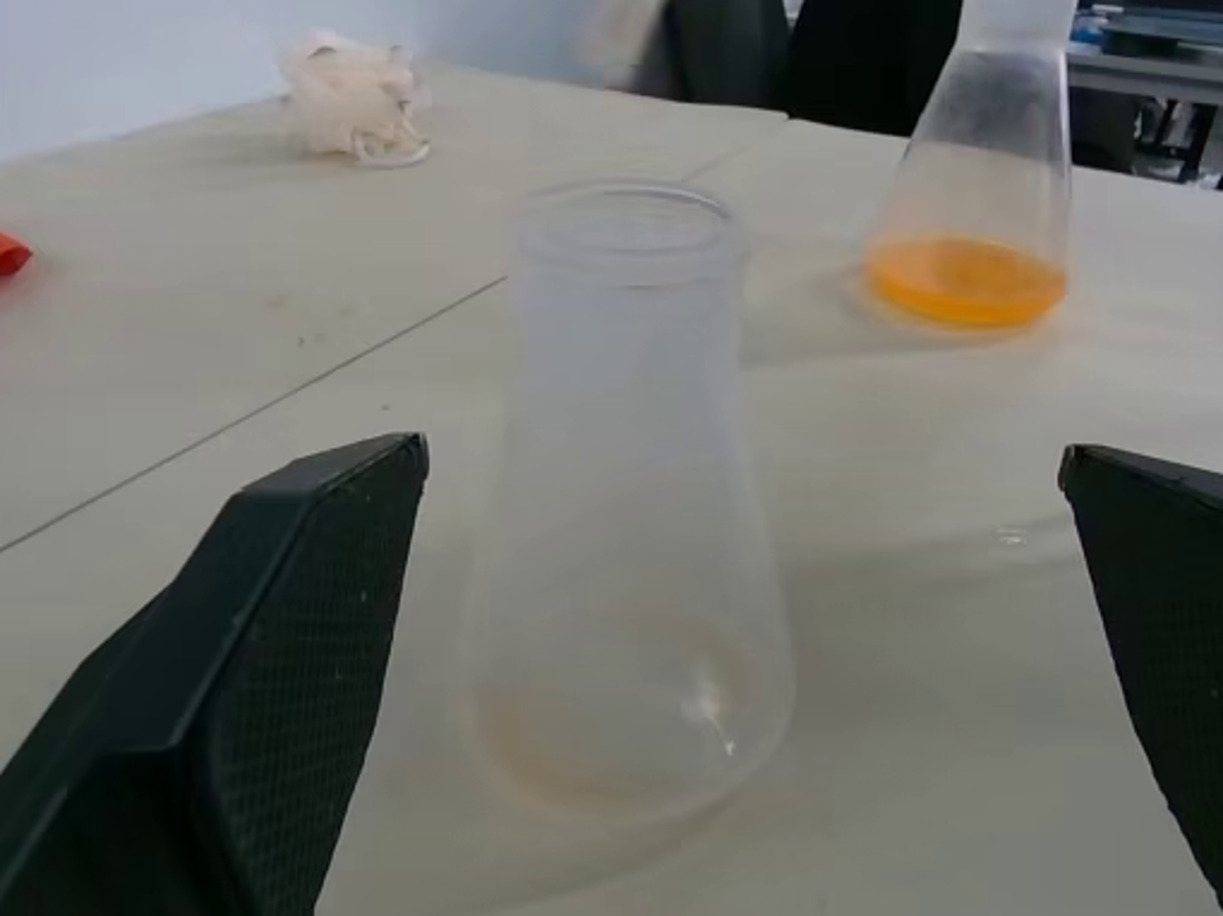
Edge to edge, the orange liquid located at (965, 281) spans 4.3 cm.
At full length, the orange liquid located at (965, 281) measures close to 9.0 cm.
